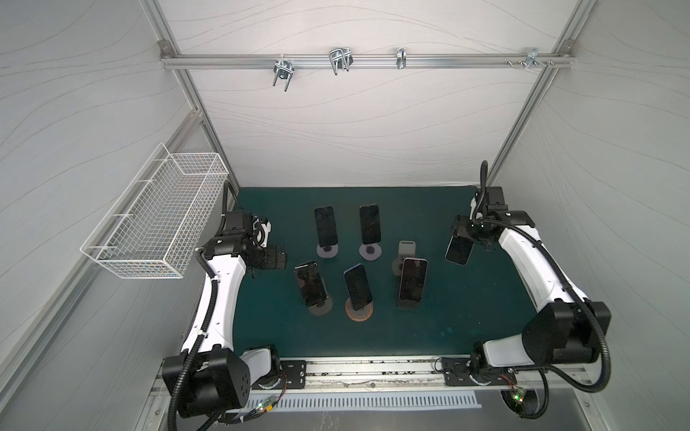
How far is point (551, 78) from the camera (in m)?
0.88
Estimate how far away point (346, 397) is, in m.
0.72
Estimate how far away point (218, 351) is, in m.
0.39
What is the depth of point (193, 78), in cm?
88.9
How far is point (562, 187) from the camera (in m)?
0.83
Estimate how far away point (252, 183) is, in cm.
124.8
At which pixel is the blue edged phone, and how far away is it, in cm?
(356, 281), 79.1 cm
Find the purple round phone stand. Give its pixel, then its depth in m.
(370, 252), 1.023 m
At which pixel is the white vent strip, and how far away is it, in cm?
(321, 401), 71.2 cm
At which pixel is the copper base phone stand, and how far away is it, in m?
(363, 313), 0.863 m
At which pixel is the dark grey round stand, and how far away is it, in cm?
(323, 308), 87.9 cm
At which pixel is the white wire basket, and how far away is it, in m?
(158, 225), 0.704 m
